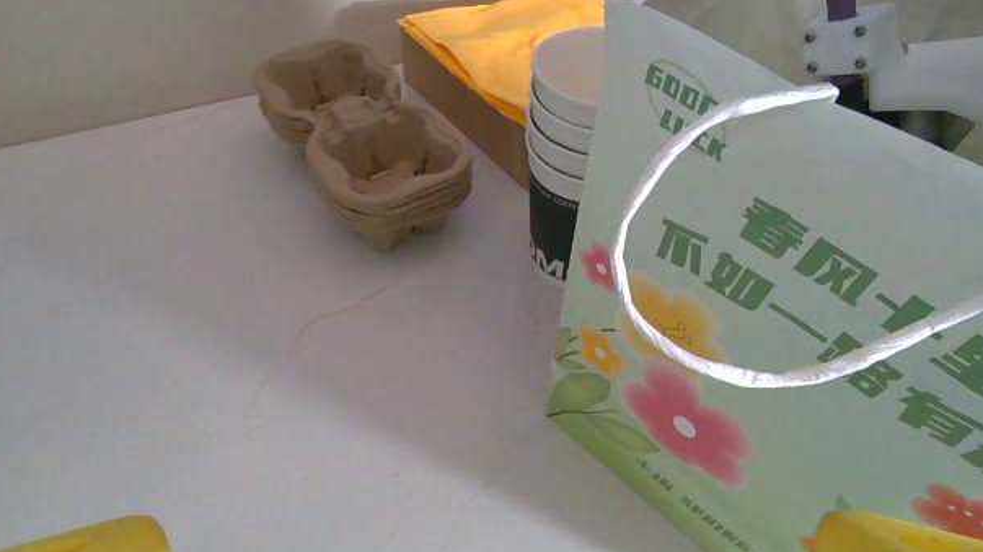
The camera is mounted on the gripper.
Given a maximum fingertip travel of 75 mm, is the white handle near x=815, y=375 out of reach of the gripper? Yep
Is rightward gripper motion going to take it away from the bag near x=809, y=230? Nope
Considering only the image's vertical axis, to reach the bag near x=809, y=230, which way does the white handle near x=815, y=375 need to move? Up
